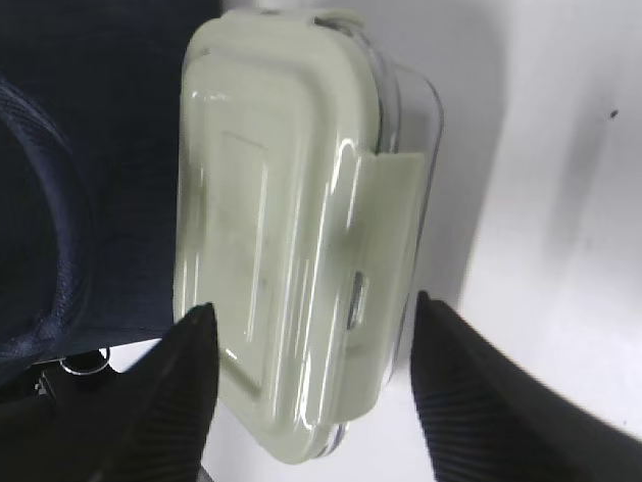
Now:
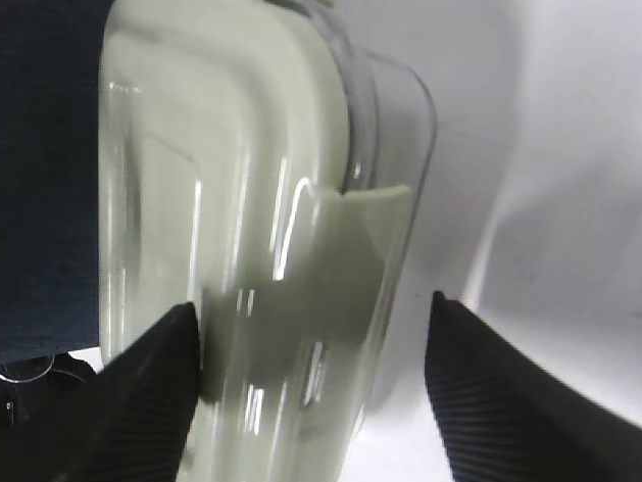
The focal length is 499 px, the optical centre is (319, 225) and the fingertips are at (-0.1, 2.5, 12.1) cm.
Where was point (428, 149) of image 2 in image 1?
[437, 136]
